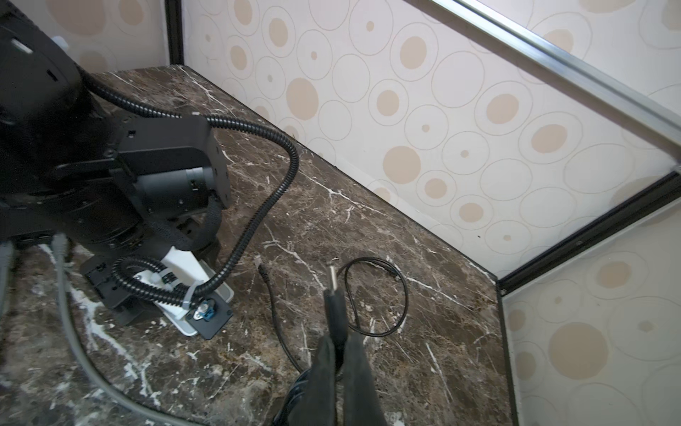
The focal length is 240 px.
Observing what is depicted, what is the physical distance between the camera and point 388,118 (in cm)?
61.7

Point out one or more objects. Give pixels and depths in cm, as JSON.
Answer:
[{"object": "plug", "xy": [334, 306], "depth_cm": 8.7}, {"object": "thin black lead", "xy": [406, 298], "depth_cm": 49.3}, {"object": "tabletop", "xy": [368, 221], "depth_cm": 60.7}]

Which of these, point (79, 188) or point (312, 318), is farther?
point (312, 318)

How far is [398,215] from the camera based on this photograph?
673mm

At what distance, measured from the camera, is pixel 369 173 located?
716 mm

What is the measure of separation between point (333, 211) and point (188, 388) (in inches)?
15.45

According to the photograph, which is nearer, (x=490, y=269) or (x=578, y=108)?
(x=578, y=108)

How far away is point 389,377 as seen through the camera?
0.381 metres

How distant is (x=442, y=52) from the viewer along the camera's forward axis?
505 millimetres

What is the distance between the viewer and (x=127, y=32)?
0.635 m

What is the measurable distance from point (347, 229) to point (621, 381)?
51.2 centimetres

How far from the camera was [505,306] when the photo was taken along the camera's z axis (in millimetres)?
667

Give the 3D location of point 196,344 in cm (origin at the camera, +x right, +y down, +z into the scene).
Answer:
(-19.0, 16.4, 31.2)

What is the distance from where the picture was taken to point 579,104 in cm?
45.7

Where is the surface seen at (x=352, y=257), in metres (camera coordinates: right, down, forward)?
(0.025, 0.093, 0.511)

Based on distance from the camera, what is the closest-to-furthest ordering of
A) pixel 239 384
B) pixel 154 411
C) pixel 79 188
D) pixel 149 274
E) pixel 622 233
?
pixel 79 188, pixel 149 274, pixel 154 411, pixel 239 384, pixel 622 233

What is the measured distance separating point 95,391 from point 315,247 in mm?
335

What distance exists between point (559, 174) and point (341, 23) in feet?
1.917
